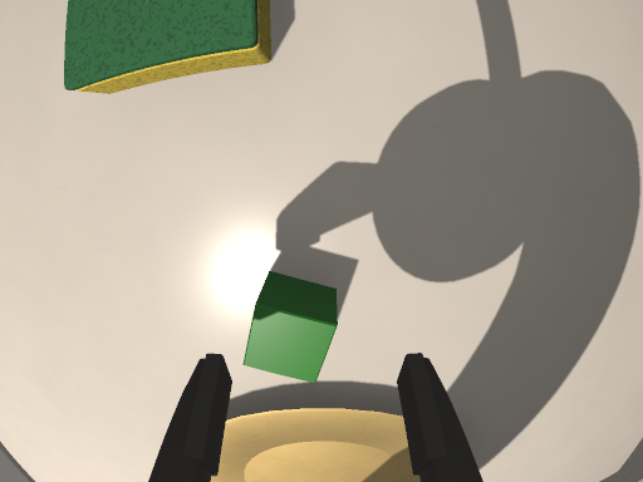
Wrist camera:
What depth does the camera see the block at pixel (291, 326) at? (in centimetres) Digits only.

13.2

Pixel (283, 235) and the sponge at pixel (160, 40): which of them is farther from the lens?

pixel (283, 235)

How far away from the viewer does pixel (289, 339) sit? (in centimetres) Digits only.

13.4

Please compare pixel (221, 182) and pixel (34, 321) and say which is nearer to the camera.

pixel (221, 182)

